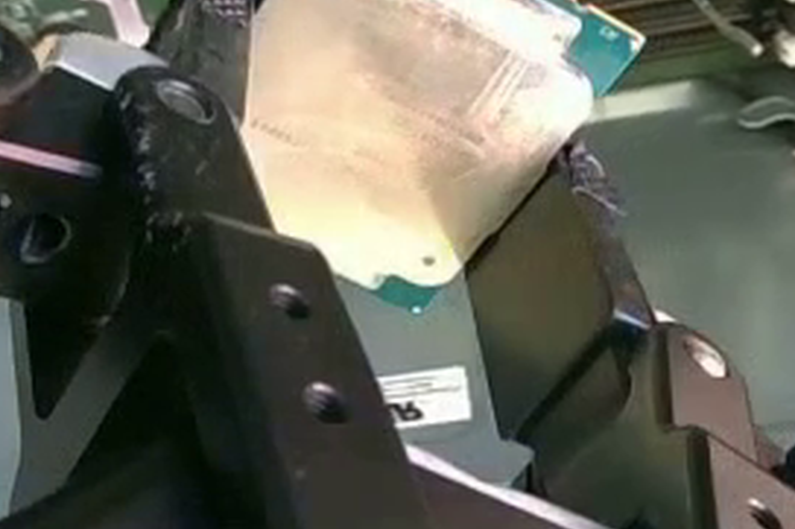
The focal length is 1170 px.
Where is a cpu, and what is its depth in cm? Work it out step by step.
Location: (416, 115)
Endpoints: (252, 21), (539, 180)
Span in pixels = sqrt((539 - 252)^2 + (180 - 21)^2) = 328 px
Actual span ≈ 4.1 cm
Distance = focal length * actual span / span in pixels = 1170 * 4.1 / 328 = 14.6 cm
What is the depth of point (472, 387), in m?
0.259
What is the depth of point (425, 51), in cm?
13.8
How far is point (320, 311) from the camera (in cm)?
8.7
